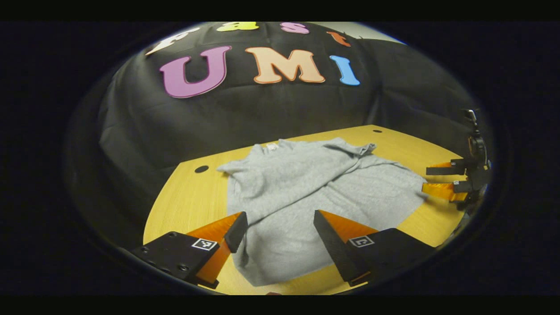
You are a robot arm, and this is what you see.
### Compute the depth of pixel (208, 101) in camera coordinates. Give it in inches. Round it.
About 21 inches from the camera.

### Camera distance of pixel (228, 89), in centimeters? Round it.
53 centimeters, roughly.

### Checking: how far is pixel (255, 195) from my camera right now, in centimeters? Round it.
About 29 centimeters.

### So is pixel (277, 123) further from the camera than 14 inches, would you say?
Yes.

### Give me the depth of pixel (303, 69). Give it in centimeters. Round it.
Depth: 58 centimeters.

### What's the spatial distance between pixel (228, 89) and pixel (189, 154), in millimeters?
My estimate is 378 millimeters.

